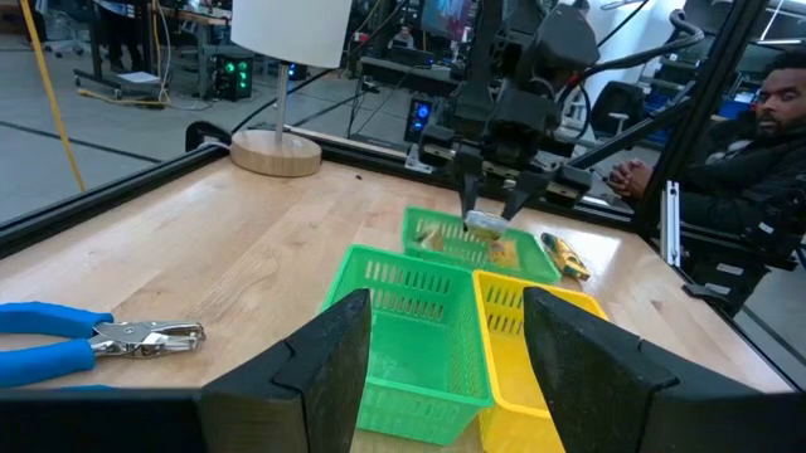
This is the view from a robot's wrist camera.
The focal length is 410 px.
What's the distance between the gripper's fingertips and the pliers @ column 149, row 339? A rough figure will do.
approx 25 centimetres
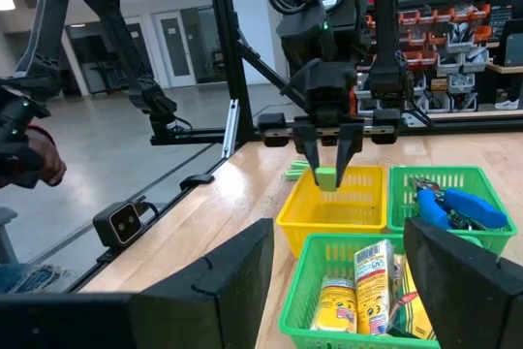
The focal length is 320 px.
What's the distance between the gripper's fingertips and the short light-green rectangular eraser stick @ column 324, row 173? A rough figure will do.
approx 27 centimetres
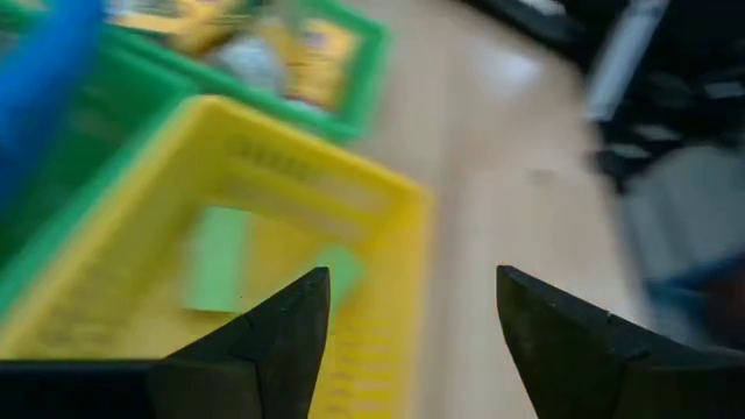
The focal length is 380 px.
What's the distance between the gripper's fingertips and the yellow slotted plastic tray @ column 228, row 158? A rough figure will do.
approx 11 centimetres
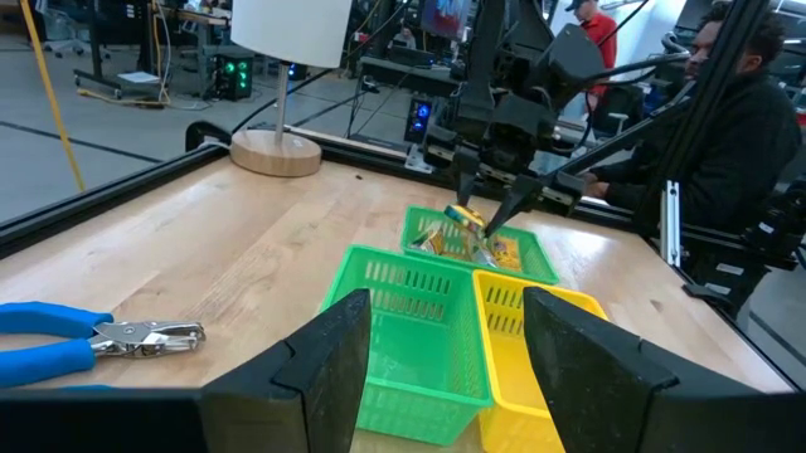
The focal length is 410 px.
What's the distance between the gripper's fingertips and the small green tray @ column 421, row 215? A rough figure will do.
approx 37 centimetres
